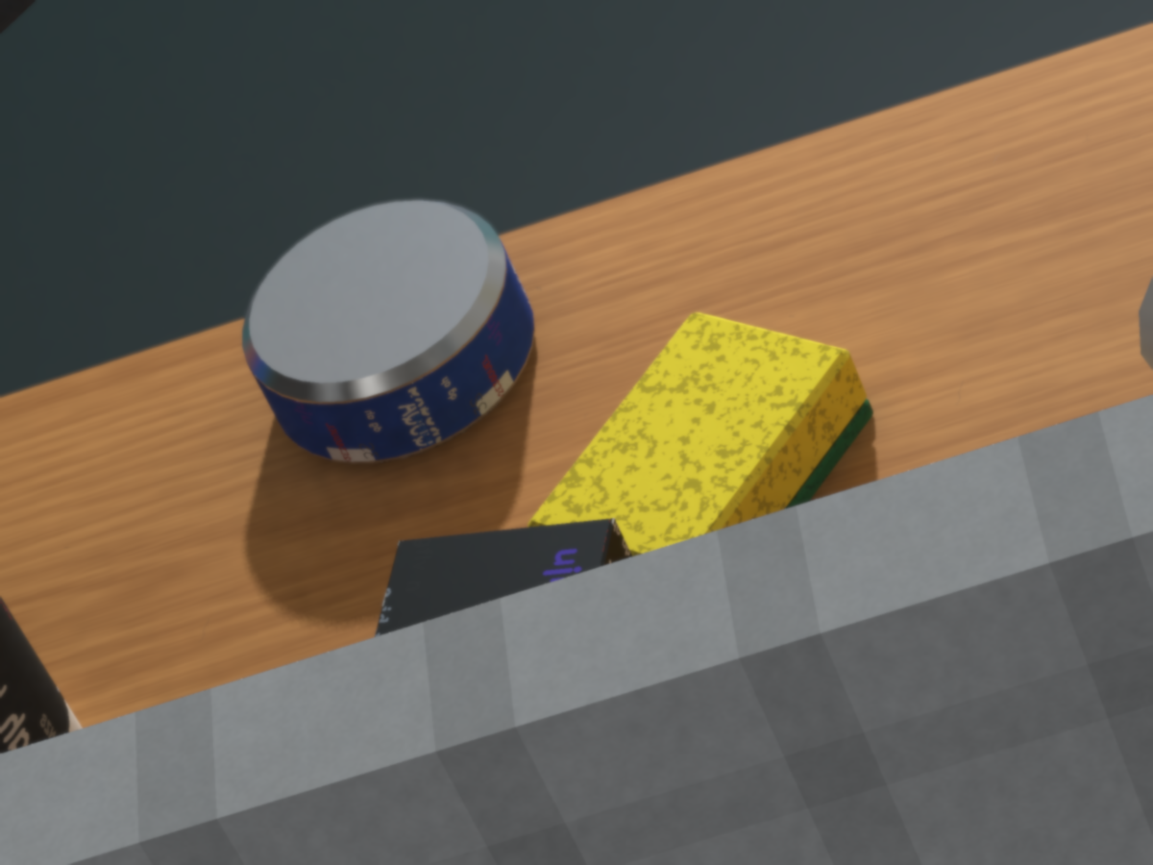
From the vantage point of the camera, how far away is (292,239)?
8.636 ft

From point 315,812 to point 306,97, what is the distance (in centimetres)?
226.3

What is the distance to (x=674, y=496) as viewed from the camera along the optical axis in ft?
4.03

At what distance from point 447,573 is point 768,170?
0.782 feet

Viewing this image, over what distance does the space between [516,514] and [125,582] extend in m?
0.12

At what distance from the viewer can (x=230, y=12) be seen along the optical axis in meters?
2.82

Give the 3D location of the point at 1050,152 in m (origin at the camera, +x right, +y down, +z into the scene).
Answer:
(0.142, -0.084, 1.319)

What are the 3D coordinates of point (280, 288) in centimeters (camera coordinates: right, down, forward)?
(-9.0, -4.4, 133.7)

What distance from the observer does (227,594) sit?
1.30 meters

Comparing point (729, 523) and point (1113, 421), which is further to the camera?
point (729, 523)

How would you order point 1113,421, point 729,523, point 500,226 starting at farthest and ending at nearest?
point 500,226, point 729,523, point 1113,421

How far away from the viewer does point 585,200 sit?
2.57 metres

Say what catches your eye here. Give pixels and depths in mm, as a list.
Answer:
- can (388, 332): 1306 mm

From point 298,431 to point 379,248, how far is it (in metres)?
0.06

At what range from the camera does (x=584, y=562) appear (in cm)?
115.7

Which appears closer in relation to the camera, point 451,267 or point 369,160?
point 451,267

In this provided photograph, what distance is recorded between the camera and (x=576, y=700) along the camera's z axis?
475 millimetres

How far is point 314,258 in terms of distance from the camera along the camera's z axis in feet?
4.40
